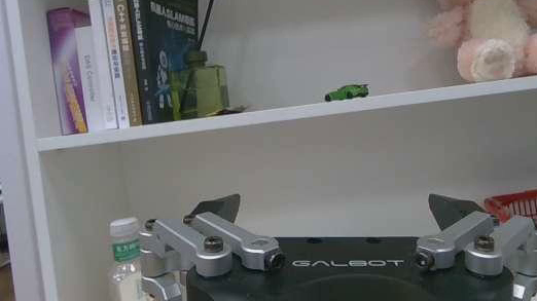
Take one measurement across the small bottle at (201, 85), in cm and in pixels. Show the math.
Actual size ~ 6.8 cm
Edge pixels: (187, 84), (226, 87)
Size in pixels = sqrt((226 - 187)**2 + (87 - 84)**2) = 39 px
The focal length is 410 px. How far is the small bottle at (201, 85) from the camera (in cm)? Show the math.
Depth = focal length * actual size / size in pixels = 410 * 6.8 / 39 = 71.5 cm
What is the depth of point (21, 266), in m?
0.837
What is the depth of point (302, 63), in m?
0.821
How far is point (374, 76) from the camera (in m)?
0.818
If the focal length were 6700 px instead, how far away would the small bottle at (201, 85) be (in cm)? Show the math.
Depth = focal length * actual size / size in pixels = 6700 * 6.8 / 39 = 1168.2 cm
